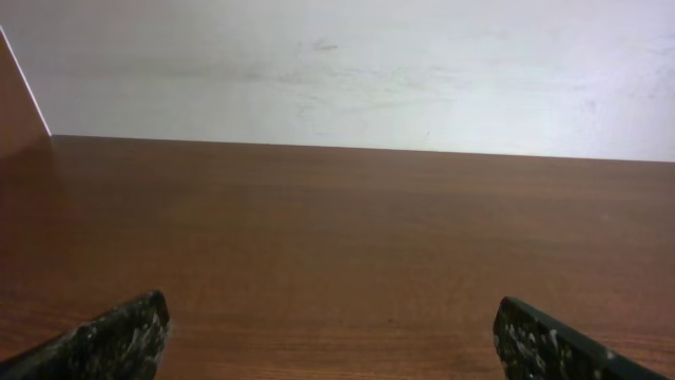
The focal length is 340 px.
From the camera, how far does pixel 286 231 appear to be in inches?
16.15

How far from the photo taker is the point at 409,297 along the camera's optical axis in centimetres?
32.7

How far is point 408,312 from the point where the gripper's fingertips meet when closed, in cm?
23.8

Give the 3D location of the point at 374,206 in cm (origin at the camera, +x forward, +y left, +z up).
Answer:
(46.4, -5.0, -2.1)

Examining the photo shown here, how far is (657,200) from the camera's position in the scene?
1.624 feet

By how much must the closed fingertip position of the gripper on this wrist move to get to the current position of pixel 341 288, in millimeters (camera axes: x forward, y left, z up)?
(239, -4, -61)

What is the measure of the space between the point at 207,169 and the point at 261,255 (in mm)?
237

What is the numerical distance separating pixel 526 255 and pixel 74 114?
30.60 inches

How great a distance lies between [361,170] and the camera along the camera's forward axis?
554mm

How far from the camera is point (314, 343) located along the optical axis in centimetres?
28.1

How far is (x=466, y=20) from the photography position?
0.52 meters

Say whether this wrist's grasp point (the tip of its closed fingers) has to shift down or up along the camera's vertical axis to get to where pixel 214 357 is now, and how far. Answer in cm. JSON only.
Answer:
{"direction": "down", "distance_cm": 9.7}

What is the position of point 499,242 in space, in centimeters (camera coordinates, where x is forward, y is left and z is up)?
(40.3, -19.1, -6.0)

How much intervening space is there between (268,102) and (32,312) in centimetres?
42.5

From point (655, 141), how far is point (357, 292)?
629 mm

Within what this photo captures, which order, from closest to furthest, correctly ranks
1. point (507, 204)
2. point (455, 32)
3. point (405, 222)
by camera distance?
point (405, 222), point (507, 204), point (455, 32)

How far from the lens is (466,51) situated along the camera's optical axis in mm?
538

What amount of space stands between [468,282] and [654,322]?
0.525 ft

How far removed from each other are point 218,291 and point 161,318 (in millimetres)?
253

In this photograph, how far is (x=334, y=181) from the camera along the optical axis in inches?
20.62

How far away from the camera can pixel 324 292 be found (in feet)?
1.08

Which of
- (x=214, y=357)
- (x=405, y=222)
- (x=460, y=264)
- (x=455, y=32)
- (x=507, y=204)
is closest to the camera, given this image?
(x=214, y=357)

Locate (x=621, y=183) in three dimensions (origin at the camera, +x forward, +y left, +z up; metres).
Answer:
(0.538, -0.451, 0.013)

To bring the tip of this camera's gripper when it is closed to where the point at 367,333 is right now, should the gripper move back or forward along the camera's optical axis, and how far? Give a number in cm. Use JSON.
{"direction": "forward", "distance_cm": 19.6}

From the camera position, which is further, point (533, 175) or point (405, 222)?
point (533, 175)

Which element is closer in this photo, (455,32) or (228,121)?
(455,32)

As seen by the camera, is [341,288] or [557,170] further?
[557,170]
